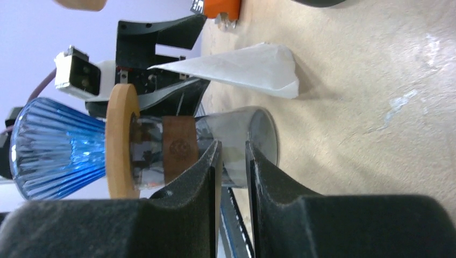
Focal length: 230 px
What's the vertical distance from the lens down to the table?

The camera is at 99 millimeters.

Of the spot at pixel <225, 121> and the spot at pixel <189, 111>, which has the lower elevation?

The spot at pixel <225, 121> is lower.

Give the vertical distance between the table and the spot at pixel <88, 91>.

It's 193 millimeters up.

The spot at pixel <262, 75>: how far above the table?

It's 32 millimeters up.

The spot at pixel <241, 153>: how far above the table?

Its height is 35 millimeters.

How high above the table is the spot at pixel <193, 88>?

Its height is 70 millimeters.

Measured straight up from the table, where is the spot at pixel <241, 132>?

Its height is 33 millimeters.

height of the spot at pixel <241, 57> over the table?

It's 44 millimeters up.

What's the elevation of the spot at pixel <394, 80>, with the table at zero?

It's 0 millimeters up.

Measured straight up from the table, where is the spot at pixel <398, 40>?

Its height is 0 millimeters.

